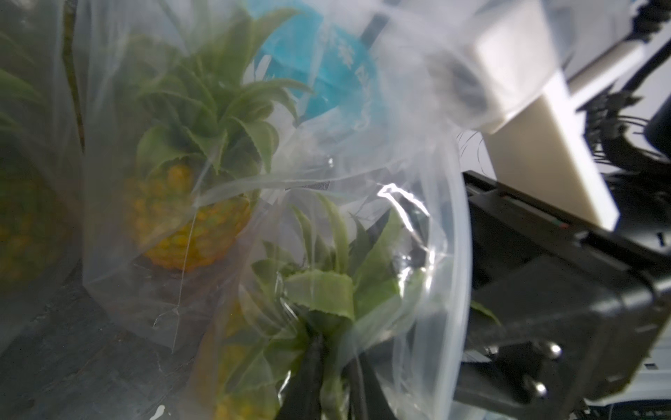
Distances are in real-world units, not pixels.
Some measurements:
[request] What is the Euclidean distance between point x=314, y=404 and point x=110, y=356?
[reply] approx. 0.216 m
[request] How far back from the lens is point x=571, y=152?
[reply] approx. 0.082 m
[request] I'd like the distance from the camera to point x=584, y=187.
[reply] approx. 0.088 m
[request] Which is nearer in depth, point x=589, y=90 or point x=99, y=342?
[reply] point x=589, y=90
